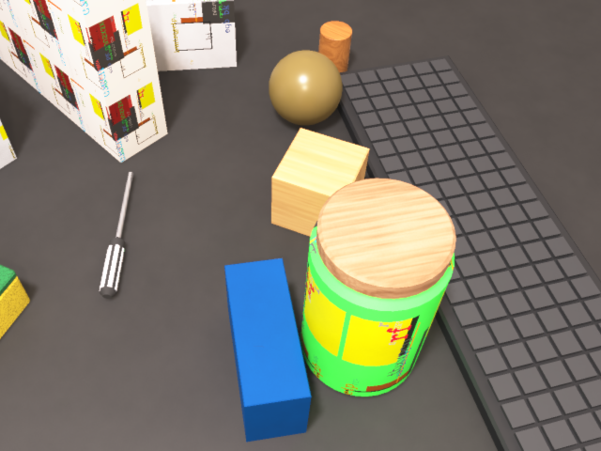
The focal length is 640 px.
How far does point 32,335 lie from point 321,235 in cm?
24.2

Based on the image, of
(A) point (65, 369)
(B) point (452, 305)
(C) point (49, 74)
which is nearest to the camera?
(A) point (65, 369)

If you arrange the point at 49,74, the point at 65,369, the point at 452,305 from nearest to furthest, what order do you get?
the point at 65,369 → the point at 452,305 → the point at 49,74

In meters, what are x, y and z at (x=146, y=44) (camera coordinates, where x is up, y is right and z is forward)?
(0.143, -0.122, 0.506)

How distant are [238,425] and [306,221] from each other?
16.6cm

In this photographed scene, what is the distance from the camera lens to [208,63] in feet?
2.112

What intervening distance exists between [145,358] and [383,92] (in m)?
0.330

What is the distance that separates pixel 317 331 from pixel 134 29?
0.270 meters

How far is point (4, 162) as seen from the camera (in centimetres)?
55.3

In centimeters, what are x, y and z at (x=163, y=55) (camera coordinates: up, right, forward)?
(16.7, -13.4, 62.9)

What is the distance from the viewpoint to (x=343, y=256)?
1.125 ft

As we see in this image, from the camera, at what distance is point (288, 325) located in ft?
1.331

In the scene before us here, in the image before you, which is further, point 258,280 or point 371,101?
point 371,101

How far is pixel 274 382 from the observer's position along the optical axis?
382 mm

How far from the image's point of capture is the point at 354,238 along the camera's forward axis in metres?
0.351

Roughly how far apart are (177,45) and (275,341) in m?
0.349

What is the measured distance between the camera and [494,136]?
584 mm

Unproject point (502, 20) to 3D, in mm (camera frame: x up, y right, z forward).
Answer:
(227, 223, 720)

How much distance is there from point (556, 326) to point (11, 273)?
0.385 metres

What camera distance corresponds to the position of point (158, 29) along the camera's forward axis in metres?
0.605

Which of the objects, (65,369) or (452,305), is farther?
(452,305)

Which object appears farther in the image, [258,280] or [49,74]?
[49,74]

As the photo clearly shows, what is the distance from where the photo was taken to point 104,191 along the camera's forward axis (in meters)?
0.544
